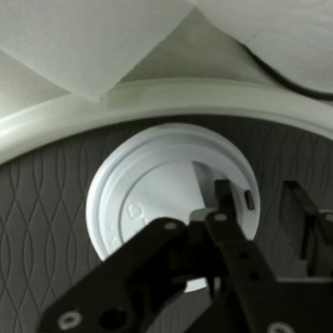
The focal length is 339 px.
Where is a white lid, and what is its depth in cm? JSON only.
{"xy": [160, 185], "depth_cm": 15.9}
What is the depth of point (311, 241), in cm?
13.2
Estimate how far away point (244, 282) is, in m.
0.085
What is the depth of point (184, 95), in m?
0.168
